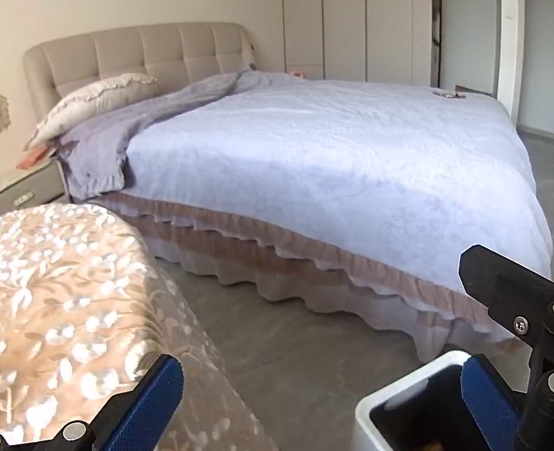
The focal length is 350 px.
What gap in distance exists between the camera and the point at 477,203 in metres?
0.558

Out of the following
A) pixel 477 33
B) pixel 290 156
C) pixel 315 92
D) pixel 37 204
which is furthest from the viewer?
pixel 477 33

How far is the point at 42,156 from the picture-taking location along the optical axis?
1394 mm

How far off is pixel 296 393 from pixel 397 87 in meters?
1.767

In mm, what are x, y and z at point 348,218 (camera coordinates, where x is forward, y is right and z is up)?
(723, 151, 16)

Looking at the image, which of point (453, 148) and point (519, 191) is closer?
point (519, 191)

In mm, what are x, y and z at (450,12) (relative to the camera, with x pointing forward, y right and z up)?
(3140, 1923, 2623)

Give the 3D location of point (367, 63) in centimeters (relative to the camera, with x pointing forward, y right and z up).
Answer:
(297.1, 81.2, 158.0)

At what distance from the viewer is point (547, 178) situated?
1.899 meters

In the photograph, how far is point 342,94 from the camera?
59.77 inches

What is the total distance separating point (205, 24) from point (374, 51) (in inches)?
61.62

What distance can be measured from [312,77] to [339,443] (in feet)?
11.097

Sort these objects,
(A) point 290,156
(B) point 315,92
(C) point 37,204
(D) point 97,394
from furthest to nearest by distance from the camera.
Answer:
1. (B) point 315,92
2. (C) point 37,204
3. (A) point 290,156
4. (D) point 97,394

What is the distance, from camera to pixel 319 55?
3.186m

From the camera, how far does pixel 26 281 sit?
27.7cm

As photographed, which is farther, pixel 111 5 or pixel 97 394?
pixel 111 5

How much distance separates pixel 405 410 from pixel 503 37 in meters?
3.171

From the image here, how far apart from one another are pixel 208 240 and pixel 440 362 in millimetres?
777

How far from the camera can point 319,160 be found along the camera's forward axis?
74.0 centimetres

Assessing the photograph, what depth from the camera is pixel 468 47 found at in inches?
126.66

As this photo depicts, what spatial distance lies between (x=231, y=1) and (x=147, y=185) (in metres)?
2.297

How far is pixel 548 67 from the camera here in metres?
2.596
